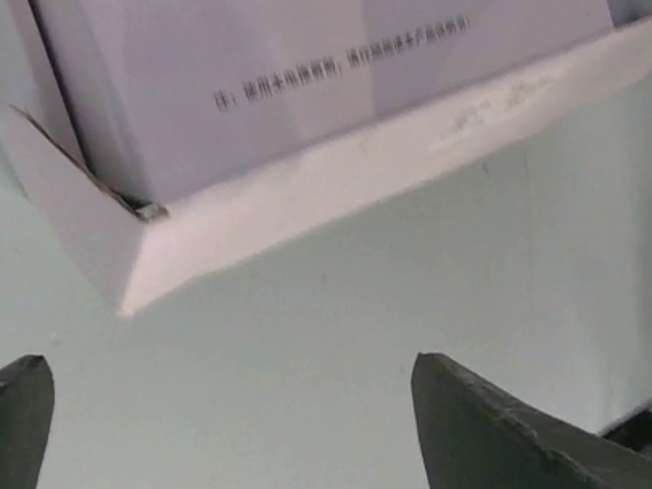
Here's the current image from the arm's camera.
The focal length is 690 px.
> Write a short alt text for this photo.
A pale open box with a line of printed text sits on a light surface, with dark gripper fingers at the bottom of the view.
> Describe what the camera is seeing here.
Part of a pale, purplish-white box with raised edges lies at the top of the view, with a line of dark printed characters on the panel inside it. The surface below is plain and a light grey-green. Two dark gripper fingers reach in from the bottom of the view.
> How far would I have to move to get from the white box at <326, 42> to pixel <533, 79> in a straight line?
The straight-line distance between the white box at <326, 42> and pixel <533, 79> is 0.081 m.
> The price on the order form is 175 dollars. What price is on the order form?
The price on the order form is 175 dollars.
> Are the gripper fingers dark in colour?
Yes, they are dark.
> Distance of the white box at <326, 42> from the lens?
The white box at <326, 42> appears at a camera distance of 0.184 m.
